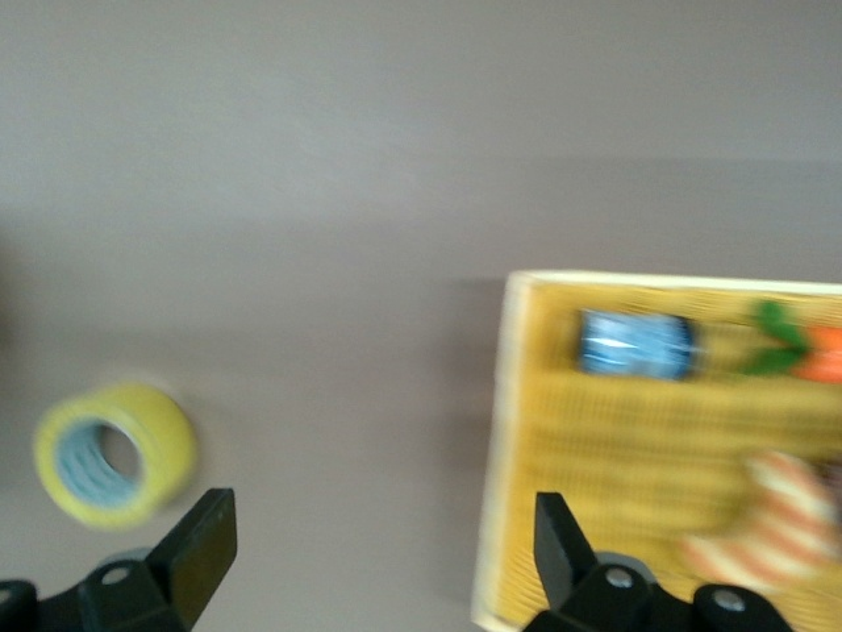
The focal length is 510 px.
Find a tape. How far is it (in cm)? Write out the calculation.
Pixel: (100, 497)
Edges: (96, 391), (138, 523)
Span in pixels = √((138 - 96)² + (523 - 391)²) = 139 px
Physical span ≈ 11.7 cm
Depth = focal length · physical span / span in pixels = 510 · 11.7 / 139 = 42.9 cm
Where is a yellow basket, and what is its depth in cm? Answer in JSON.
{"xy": [641, 453], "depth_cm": 41.3}
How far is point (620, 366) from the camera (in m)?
0.356
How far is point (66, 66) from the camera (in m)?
0.426
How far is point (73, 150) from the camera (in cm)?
43.5
